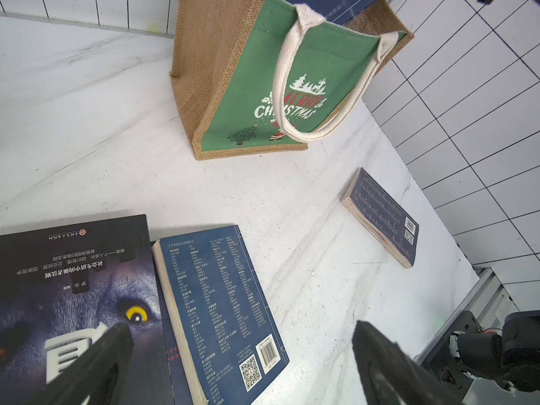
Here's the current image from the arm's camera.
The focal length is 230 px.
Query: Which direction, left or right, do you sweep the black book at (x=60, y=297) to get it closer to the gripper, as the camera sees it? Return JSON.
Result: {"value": "right"}
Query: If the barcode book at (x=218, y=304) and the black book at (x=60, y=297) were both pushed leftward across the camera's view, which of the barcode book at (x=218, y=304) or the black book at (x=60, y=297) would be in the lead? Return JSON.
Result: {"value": "the black book"}
